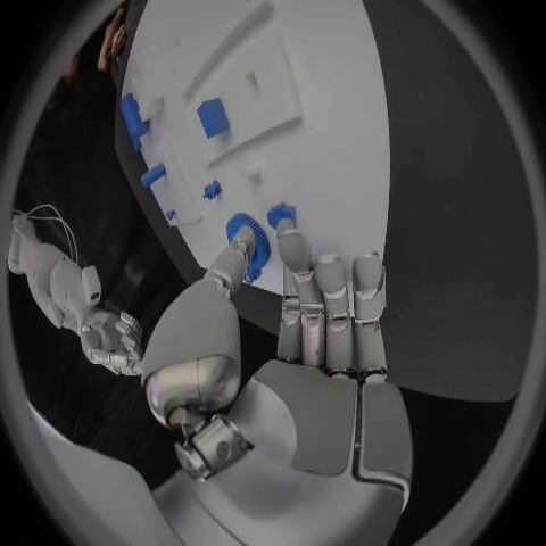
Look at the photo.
point (x=183, y=205) depth from viewpoint ... 8.3 inches
point (x=395, y=254) depth from viewpoint ... 4.2 inches
point (x=190, y=237) depth from viewpoint ... 11.9 inches
point (x=329, y=115) depth from viewpoint ... 2.9 inches
